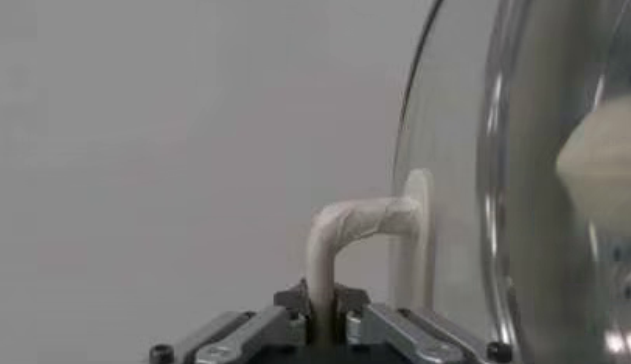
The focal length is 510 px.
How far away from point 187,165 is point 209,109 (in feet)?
0.205

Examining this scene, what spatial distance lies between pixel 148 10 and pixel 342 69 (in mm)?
210

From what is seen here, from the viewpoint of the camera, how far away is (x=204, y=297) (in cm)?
53.7

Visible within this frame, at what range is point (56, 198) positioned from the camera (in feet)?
1.729

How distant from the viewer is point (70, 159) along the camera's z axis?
20.67 inches

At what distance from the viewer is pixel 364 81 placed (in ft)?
1.711

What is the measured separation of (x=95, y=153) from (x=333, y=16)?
28.5cm

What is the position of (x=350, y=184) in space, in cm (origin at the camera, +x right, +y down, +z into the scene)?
(3.5, 0.2, 52.9)

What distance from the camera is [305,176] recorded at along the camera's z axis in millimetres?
528

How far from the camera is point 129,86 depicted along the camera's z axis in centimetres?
52.2

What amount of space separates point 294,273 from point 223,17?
0.899 ft

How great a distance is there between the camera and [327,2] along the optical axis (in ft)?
1.694

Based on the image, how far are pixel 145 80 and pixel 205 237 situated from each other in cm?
17.5

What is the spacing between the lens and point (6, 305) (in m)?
0.531

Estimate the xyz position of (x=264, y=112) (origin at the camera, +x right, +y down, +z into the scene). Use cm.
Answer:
(-5.3, -7.1, 52.4)

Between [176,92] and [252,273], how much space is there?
0.669 ft

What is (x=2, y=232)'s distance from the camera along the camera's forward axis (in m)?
0.527

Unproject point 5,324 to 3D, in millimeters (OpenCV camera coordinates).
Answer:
(-334, 153, 531)
